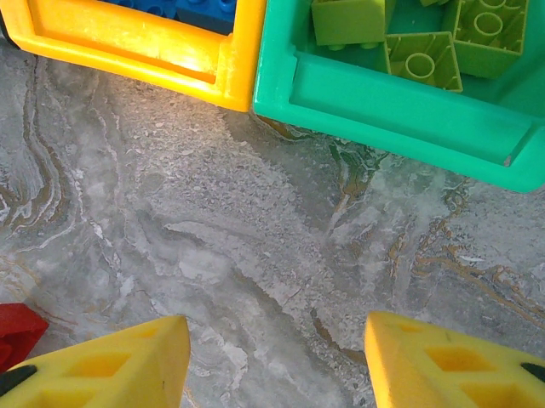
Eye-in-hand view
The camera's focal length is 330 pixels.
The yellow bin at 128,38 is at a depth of 14 centimetres.
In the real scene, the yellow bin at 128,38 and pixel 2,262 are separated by 12 centimetres, point to point.
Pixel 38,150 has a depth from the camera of 18 centimetres.
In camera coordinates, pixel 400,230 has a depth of 16 centimetres.
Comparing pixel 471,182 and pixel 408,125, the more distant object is pixel 471,182.
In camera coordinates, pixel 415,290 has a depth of 15 centimetres.
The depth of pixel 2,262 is 16 centimetres.
